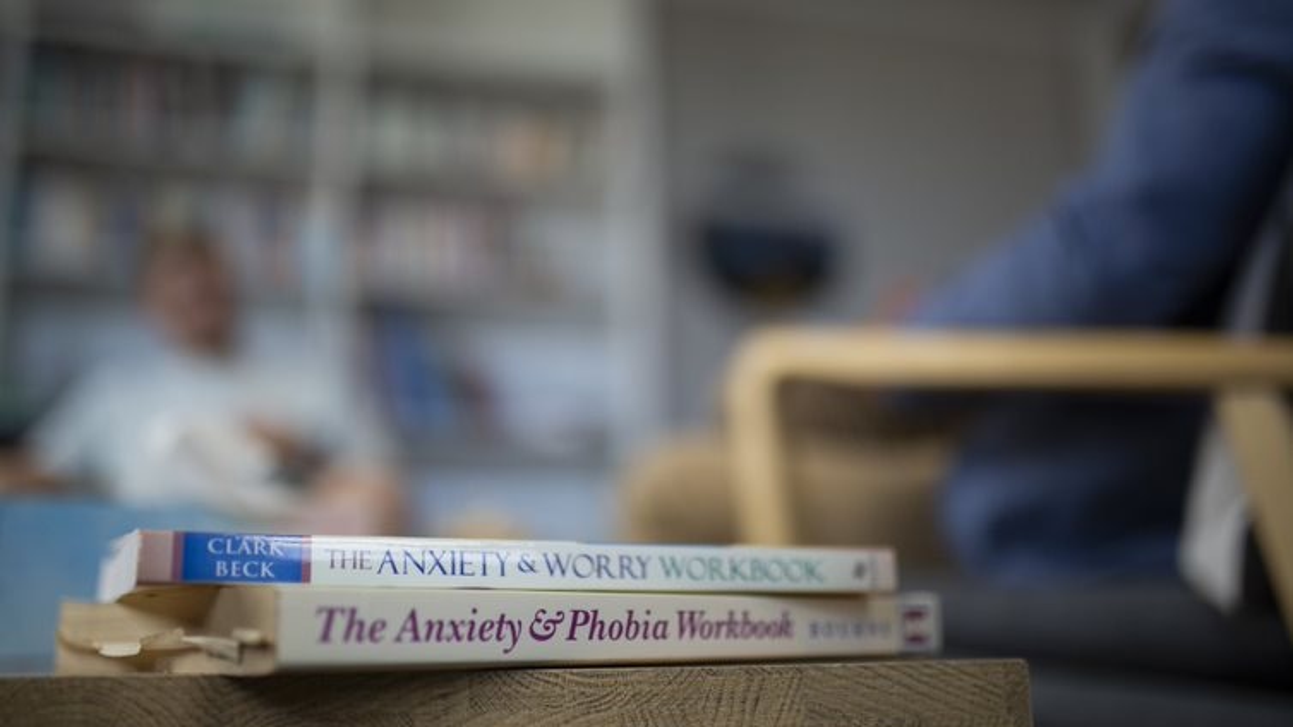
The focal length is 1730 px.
- Give an estimate of the distance between the spot at (908,508) and the white book spine at pixel (484,566). Answer in a sentence.
- The distance separating the spot at (908,508) and the white book spine at pixel (484,566) is roughly 0.358 m.
- Tell me the distance from the viewpoint to the spot at (908,508). Answer in a sentence.
- The estimated depth of the spot at (908,508) from the camera is 0.923 m.
- Along the viewing direction, how far away is the white book spine at pixel (484,566)? Answer in a sentence.
- Along the camera's viewing axis, the white book spine at pixel (484,566) is 0.625 m out.
